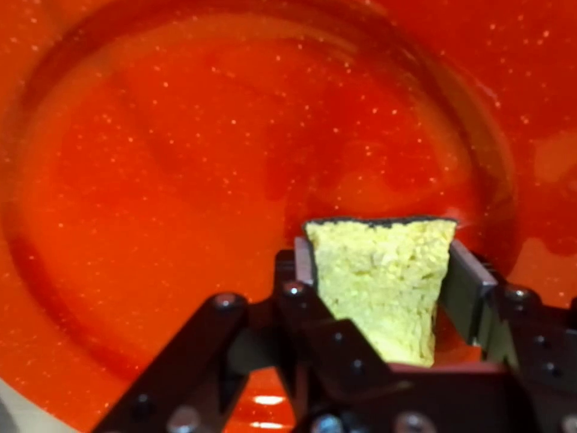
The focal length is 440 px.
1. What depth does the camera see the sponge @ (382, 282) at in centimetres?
15.2
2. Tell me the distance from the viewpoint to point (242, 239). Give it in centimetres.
17.4
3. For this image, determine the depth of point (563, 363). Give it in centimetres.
9.1
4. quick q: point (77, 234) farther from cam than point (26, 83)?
yep
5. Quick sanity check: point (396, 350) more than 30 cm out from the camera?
nope
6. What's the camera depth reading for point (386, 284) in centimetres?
15.2
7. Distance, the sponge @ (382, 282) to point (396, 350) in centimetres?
2.5
